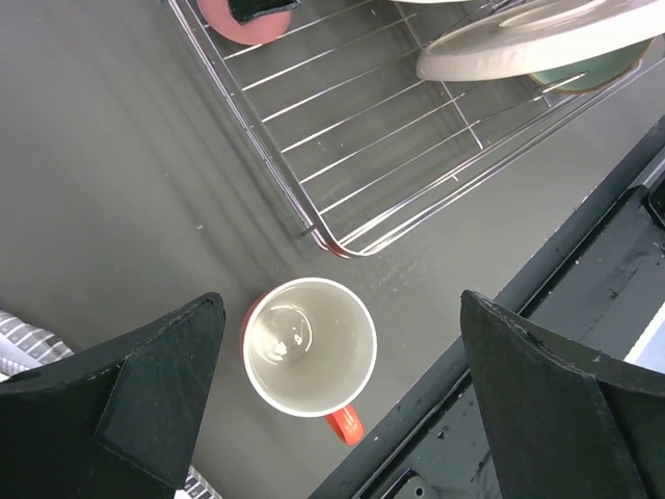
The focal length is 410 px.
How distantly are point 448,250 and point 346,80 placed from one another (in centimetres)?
19.0

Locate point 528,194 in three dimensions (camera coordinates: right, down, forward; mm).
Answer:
(206, -60, 437)

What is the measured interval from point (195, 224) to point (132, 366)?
258 mm

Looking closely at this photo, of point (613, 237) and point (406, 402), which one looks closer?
point (406, 402)

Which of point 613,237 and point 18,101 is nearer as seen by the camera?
point 18,101

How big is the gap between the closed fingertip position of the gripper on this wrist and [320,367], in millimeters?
160

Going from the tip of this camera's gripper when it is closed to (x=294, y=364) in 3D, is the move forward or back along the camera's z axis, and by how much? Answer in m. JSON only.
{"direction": "forward", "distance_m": 0.181}

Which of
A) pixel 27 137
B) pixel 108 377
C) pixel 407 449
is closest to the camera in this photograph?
pixel 108 377

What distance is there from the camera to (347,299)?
0.846 ft

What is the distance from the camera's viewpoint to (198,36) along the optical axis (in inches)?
13.74

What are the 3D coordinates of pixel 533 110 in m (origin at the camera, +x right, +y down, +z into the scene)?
(0.221, -0.157, 0.455)

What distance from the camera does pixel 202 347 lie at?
0.415 ft

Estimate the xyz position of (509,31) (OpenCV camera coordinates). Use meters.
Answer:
(0.126, -0.160, 0.295)

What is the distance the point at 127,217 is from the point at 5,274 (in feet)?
0.29

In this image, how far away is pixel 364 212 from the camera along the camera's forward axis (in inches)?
14.76

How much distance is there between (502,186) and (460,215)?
0.209 feet

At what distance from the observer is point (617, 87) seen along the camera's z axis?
495mm

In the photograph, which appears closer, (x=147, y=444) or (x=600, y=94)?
(x=147, y=444)

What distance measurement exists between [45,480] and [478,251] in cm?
39.4

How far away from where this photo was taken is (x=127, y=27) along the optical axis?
331 mm

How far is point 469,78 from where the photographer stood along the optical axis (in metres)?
0.27

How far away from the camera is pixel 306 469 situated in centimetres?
33.1

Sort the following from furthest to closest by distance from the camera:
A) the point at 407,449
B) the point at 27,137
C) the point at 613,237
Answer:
the point at 613,237
the point at 407,449
the point at 27,137

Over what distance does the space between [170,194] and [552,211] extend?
389mm

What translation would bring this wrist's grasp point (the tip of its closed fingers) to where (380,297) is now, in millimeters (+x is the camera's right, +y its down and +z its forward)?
(38, 24, 221)

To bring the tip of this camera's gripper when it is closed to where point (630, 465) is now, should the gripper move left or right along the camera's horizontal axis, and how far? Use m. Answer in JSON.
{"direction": "right", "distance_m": 0.044}

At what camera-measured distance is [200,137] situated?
13.32 inches
